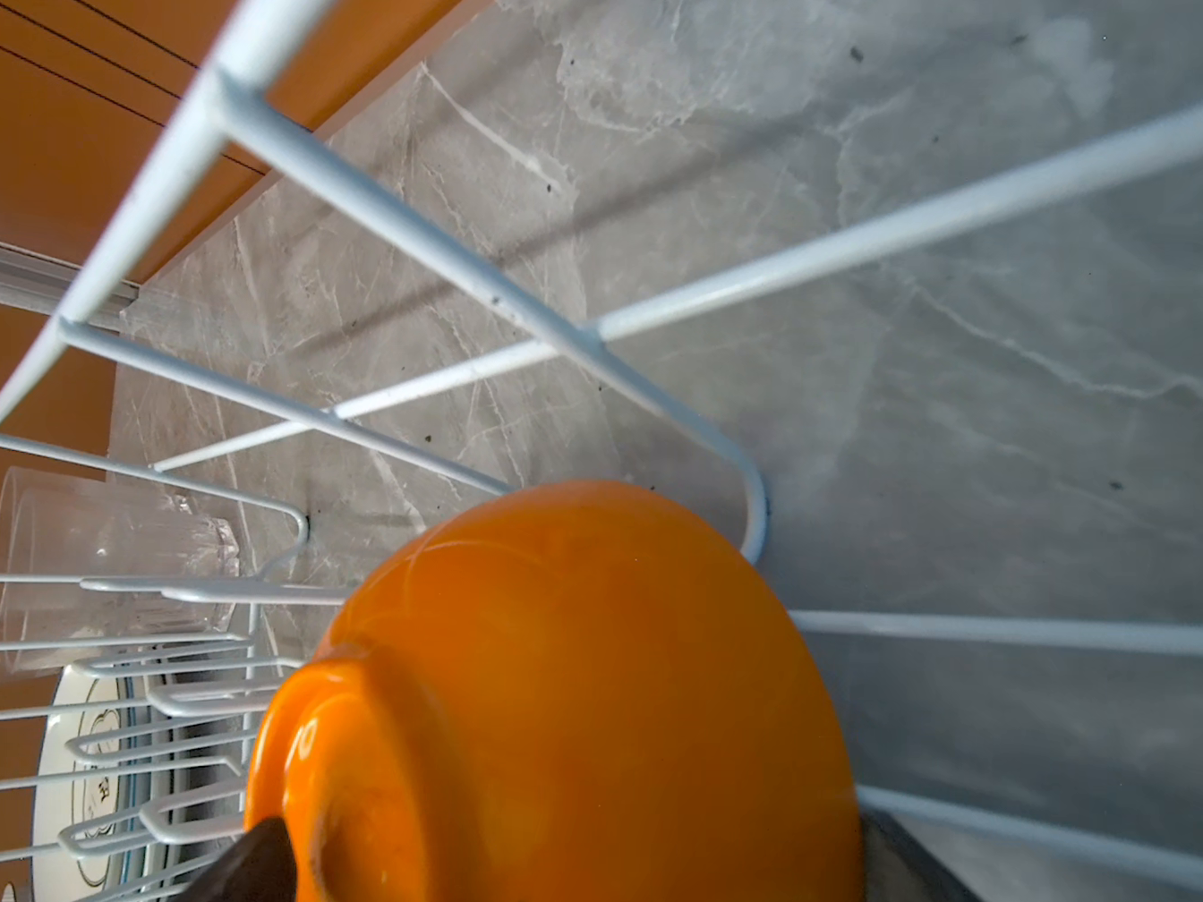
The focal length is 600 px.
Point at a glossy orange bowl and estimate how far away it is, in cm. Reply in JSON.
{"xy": [552, 761], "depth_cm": 7.5}
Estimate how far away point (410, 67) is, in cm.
26.3
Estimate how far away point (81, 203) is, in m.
0.479
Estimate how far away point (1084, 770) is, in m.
0.097
